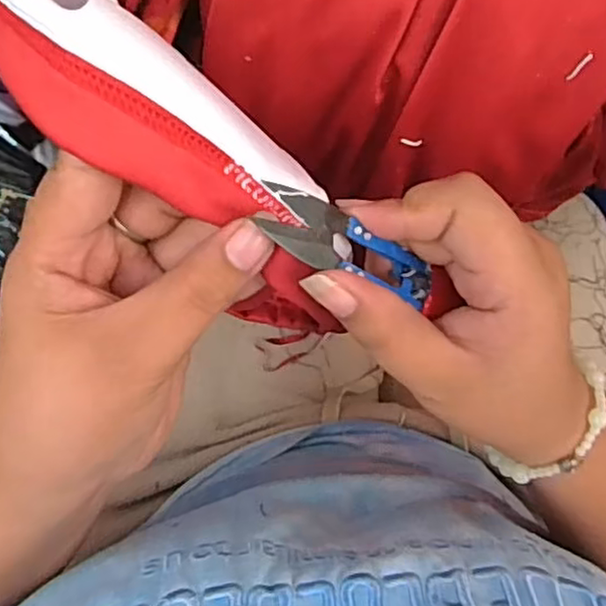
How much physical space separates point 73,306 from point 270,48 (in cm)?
13.5

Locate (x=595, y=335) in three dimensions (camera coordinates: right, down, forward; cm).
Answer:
(22.8, 2.5, 51.6)

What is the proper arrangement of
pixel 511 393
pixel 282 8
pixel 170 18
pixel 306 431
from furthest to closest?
1. pixel 306 431
2. pixel 170 18
3. pixel 282 8
4. pixel 511 393

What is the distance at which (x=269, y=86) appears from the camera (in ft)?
0.936

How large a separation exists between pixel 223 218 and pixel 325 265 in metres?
0.036

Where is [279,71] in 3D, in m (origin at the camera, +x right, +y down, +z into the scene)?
(-0.010, -0.099, 0.279)

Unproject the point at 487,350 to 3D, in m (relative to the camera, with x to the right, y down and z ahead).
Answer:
(0.062, 0.016, 0.224)

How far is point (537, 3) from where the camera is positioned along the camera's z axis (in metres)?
0.232

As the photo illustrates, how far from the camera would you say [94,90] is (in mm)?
184

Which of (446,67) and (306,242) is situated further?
(446,67)

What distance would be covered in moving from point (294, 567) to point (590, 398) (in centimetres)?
13.4

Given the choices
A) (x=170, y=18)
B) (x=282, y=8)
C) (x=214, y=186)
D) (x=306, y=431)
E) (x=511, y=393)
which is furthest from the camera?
(x=306, y=431)

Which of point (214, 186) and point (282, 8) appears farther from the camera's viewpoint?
point (282, 8)

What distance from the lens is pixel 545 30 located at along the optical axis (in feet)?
0.790

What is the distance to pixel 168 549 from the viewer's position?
263mm

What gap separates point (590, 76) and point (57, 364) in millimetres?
226

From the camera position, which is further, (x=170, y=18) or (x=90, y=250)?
(x=170, y=18)

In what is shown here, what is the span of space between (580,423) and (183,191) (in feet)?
0.582

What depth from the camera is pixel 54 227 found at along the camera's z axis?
0.205 meters

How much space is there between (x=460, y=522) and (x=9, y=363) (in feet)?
0.612

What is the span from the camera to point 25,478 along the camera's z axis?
0.225 m

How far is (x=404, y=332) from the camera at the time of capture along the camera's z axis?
0.724ft

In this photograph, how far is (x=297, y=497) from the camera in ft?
1.024
